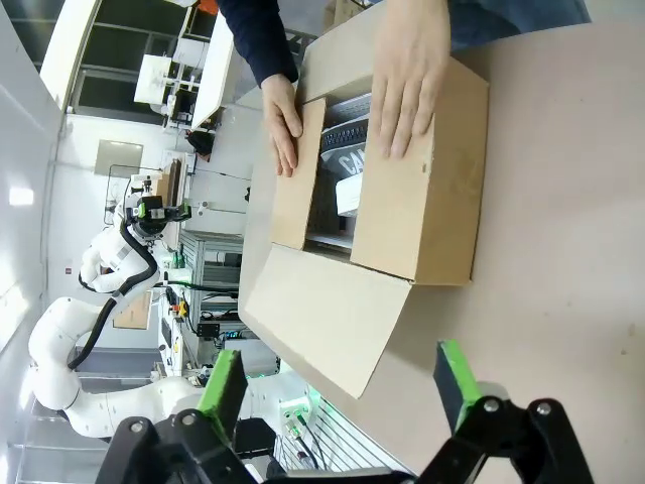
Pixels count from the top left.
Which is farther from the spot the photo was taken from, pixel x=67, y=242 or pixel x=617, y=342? Pixel x=67, y=242
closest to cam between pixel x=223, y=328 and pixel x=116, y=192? Pixel x=223, y=328
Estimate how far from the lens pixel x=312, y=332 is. About 46 cm
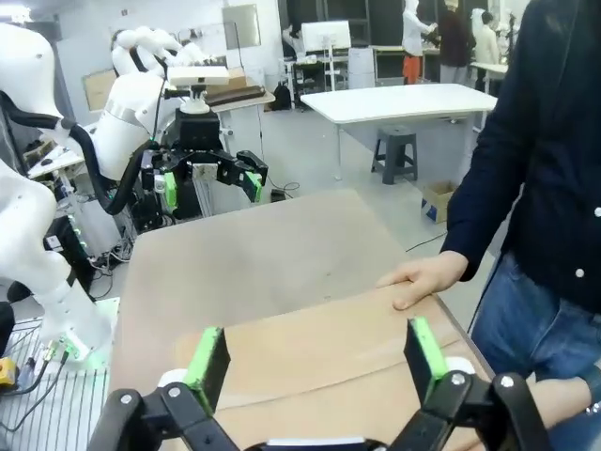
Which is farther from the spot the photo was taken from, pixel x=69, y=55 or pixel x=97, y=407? Pixel x=69, y=55
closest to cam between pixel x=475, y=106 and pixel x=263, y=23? Pixel x=475, y=106
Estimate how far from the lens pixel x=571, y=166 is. About 33 cm
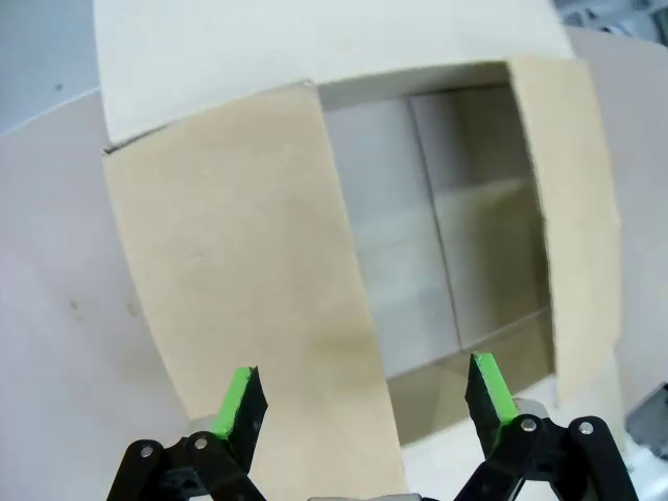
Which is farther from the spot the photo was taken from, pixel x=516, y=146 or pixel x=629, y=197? Pixel x=629, y=197
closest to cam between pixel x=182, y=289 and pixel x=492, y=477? Pixel x=492, y=477
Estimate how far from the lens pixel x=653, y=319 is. About 44 cm
